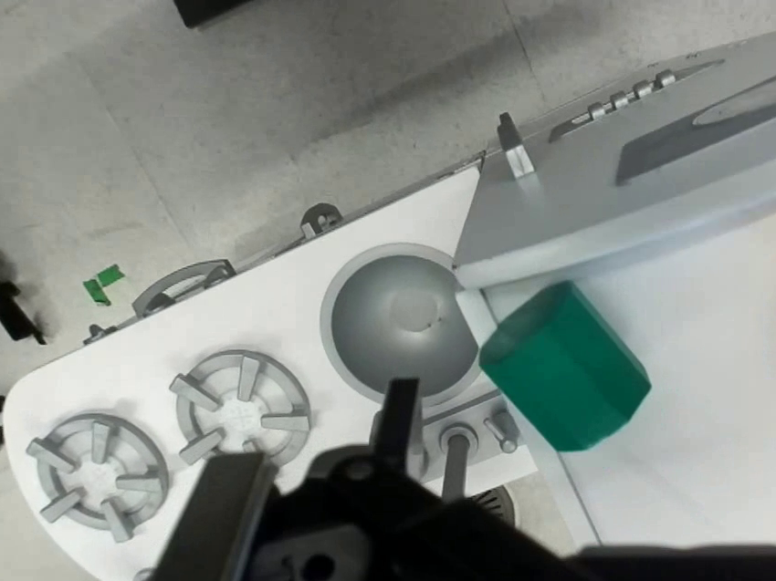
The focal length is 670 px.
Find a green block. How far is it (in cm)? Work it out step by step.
Position in the image: (563, 370)
Edge pixels: (515, 310), (616, 431)
Apparent span = √((616 - 515)² + (431 - 310)²) = 158 px
Actual span ≈ 5.0 cm
Distance from the camera = focal length × actual span / apparent span = 670 × 5.0 / 158 = 21.2 cm
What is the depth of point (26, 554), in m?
1.310
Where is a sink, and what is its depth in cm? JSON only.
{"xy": [400, 319], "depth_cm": 65.3}
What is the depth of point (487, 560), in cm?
8.5
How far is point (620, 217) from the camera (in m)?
0.180
